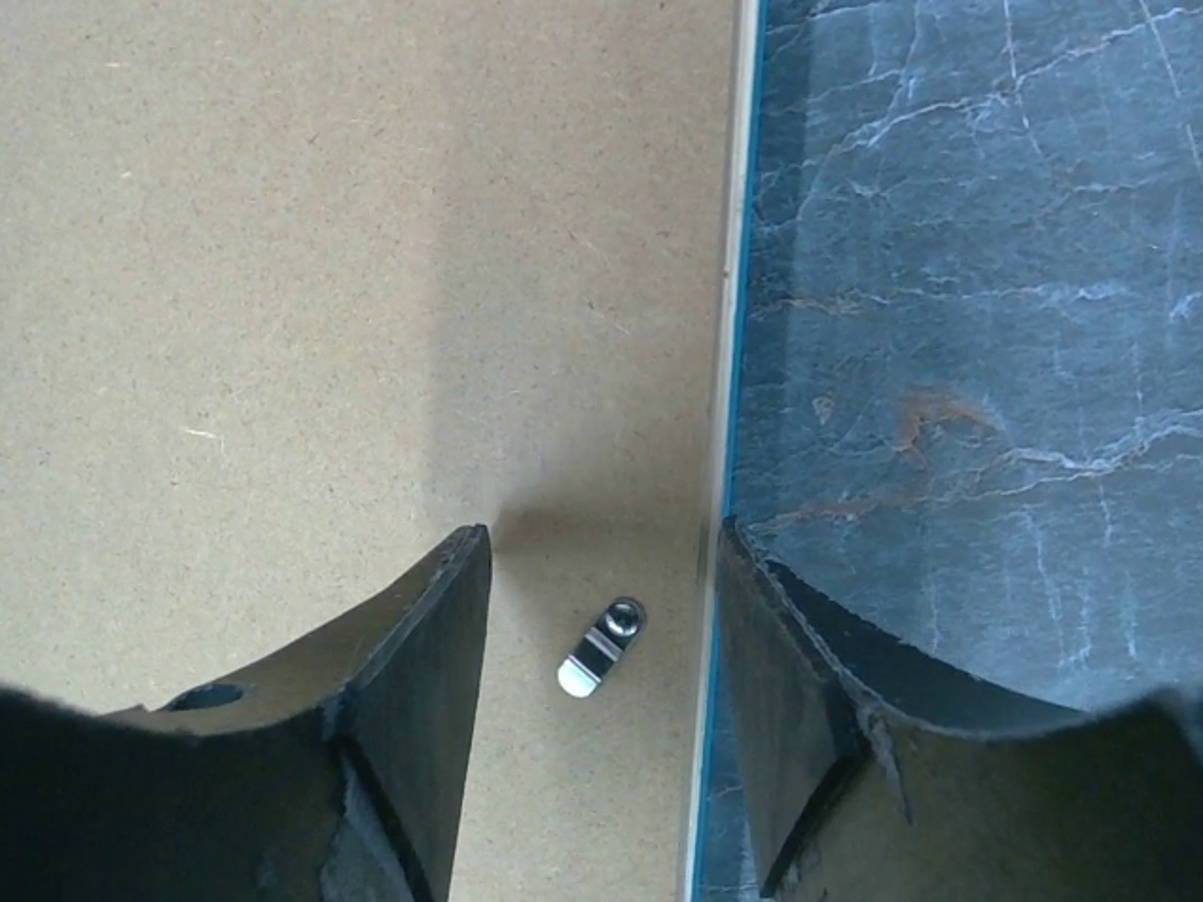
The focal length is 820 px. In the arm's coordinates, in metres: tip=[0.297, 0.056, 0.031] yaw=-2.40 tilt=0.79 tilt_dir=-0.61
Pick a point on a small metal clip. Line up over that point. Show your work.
Small metal clip: pixel (622, 618)
Spot straight below the gripper: (618, 524)
Gap right in the picture ~ 0.002 m
Gap up in the picture ~ -0.019 m
Picture right, in the arm's axes = (cos(yaw), sin(yaw)) = (cos(-2.40), sin(-2.40)) = (-0.737, -0.675)
Picture up, in the arm's axes = (-sin(yaw), cos(yaw)) = (0.675, -0.737)
Move = gap right * picture right + gap up * picture up = 0.002 * (-0.737, -0.675) + (-0.019) * (0.675, -0.737) = (-0.014, 0.013) m
Goal = tip + move = (0.297, 0.056) + (-0.014, 0.013) = (0.283, 0.069) m
Length of the move = sqrt((-0.014)**2 + 0.013**2) = 0.019 m
Lined up before moving (within 0.02 m)? 0.019 < 0.02, so yes
